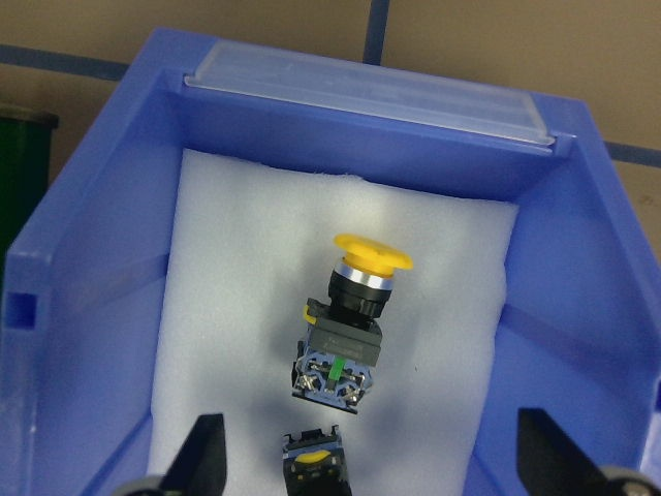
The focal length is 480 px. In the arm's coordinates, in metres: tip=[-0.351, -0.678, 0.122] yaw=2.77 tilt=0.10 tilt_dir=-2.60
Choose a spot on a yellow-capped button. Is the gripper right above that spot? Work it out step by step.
Yellow-capped button: pixel (355, 316)
Going straight down, the gripper lands at: (353, 376)
Offset right in the picture ≈ 0.003 m
Offset up in the picture ≈ 0.026 m
Picture right, in the arm's axes = (cos(yaw), sin(yaw)) = (cos(2.77), sin(2.77)) = (-0.932, 0.363)
Picture up, in the arm's axes = (-sin(yaw), cos(yaw)) = (-0.363, -0.932)
Move = offset right · picture right + offset up · picture up = 0.003 · (-0.932, 0.363) + 0.026 · (-0.363, -0.932) = (-0.012, -0.023) m
Target = tip + move = (-0.351, -0.678) + (-0.012, -0.023) = (-0.363, -0.701) m
Distance to move = √((-0.012)² + (-0.023)²) = 0.026 m
Lined up (within 0.02 m)? 0.026 ≥ 0.02, so no
